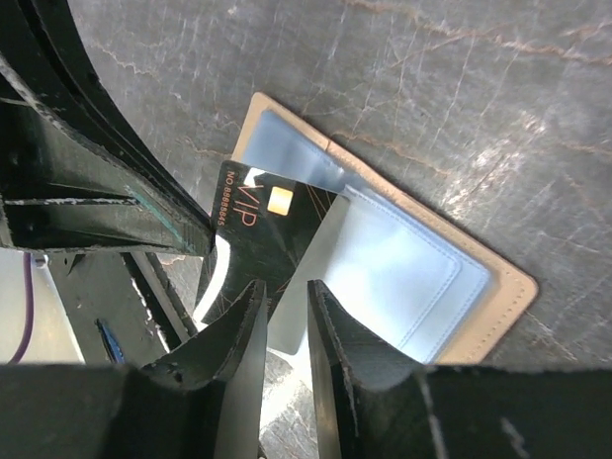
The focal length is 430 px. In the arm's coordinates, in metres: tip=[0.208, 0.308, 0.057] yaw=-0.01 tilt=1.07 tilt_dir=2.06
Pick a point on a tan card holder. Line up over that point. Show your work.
Tan card holder: pixel (512, 292)
Where the gripper would land: (356, 278)
Error right in the picture ≈ 0.061 m
Error up in the picture ≈ -0.001 m
Picture right, in the arm's axes = (cos(yaw), sin(yaw)) = (cos(-0.01), sin(-0.01)) = (1.000, -0.010)
Picture up, in the arm's axes = (-sin(yaw), cos(yaw)) = (0.010, 1.000)
Move = error right × picture right + error up × picture up = 0.061 × (1.000, -0.010) + (-0.001) × (0.010, 1.000) = (0.061, -0.002) m
New position = tip + move = (0.208, 0.308) + (0.061, -0.002) = (0.269, 0.306) m
Length of the move = √(0.061² + (-0.002)²) = 0.061 m
Lined up already (within 0.02 m)? 0.061 ≥ 0.02, so no
